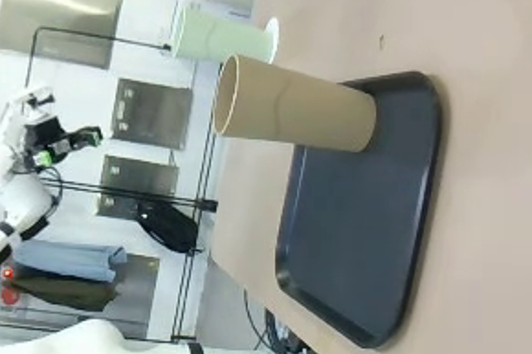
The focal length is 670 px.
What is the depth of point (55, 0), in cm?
414.0
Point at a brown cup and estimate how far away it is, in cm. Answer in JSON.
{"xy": [265, 101], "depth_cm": 63.0}
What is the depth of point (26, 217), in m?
1.30
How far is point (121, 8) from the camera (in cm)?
421.9
